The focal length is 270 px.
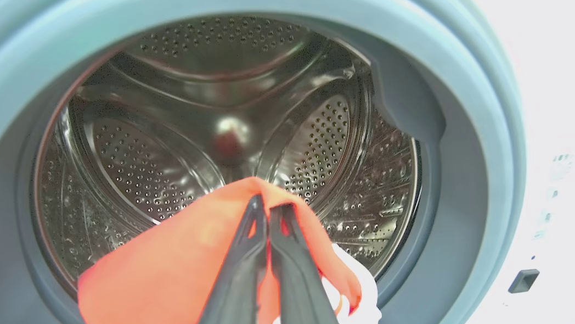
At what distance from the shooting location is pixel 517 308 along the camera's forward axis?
0.620 feet

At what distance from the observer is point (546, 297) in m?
0.192

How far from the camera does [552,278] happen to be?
184mm

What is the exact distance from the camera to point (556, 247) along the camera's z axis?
0.173m

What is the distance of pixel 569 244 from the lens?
0.568ft

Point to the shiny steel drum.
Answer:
[156,144]

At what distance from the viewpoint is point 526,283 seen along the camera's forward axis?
183 millimetres
